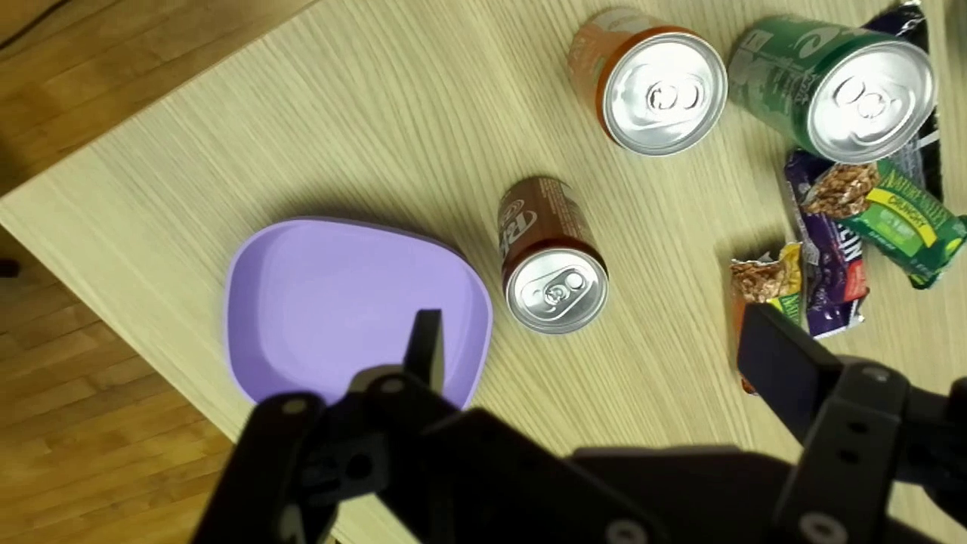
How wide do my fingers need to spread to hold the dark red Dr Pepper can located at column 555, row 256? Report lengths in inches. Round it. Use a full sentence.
A gripper closing on the dark red Dr Pepper can located at column 555, row 256 needs an opening of about 2 in.

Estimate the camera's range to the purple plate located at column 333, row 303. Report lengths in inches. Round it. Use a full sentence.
Looking through the camera, the purple plate located at column 333, row 303 is about 16 in away.

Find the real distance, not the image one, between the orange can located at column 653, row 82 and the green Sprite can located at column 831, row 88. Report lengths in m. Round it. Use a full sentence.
The estimated distance from the green Sprite can located at column 831, row 88 to the orange can located at column 653, row 82 is 0.08 m.

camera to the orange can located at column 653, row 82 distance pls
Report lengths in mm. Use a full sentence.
The distance from the camera to the orange can located at column 653, row 82 is 240 mm.

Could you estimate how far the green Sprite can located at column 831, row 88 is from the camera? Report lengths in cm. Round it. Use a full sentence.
From where the picture was taken, the green Sprite can located at column 831, row 88 is about 24 cm away.

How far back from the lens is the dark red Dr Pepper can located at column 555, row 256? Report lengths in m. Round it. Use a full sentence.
The dark red Dr Pepper can located at column 555, row 256 sits 0.28 m from the camera.

